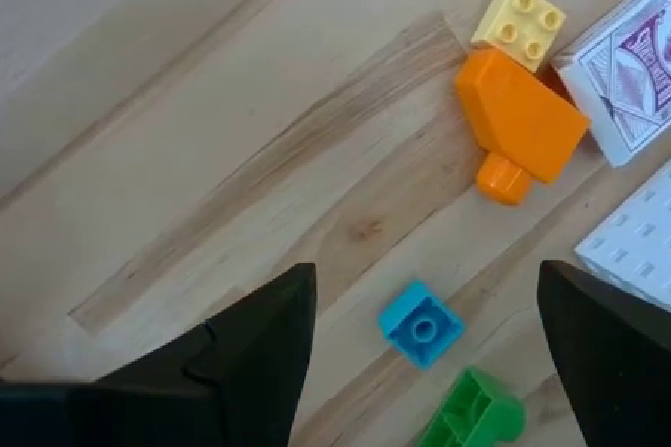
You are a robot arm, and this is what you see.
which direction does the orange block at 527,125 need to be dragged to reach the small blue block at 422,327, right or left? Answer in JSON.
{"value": "left"}
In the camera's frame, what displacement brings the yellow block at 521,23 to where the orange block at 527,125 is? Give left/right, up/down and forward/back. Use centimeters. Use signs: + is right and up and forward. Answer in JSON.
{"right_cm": 0.2, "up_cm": -4.9, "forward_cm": -0.1}
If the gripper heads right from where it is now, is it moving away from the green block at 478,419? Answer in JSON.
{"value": false}
